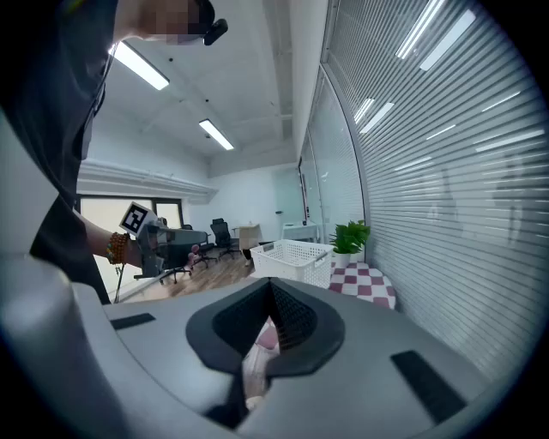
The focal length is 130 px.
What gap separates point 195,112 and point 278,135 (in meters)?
2.036

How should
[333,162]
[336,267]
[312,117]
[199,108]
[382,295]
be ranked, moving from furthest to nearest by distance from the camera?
[199,108] → [312,117] → [333,162] → [336,267] → [382,295]

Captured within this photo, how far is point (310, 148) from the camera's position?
5.912ft

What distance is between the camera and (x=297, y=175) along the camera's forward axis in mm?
3284

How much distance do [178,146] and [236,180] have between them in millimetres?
1739

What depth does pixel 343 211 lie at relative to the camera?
1066 millimetres

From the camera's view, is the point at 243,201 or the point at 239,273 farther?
the point at 243,201

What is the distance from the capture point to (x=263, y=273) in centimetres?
61.7

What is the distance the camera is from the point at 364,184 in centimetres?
73.0

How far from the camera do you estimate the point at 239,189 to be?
351.9cm

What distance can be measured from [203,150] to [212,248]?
107.44 inches

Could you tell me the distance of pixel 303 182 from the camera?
2.949 meters

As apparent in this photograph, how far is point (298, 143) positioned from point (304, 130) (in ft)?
2.431

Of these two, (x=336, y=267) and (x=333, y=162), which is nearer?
(x=336, y=267)

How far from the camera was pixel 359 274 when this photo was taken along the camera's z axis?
1.975ft

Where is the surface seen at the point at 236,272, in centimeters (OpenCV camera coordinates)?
(-73.2, 104.7, 233.1)

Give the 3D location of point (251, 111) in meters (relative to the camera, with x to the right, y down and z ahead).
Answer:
(-0.462, -2.172, 2.184)
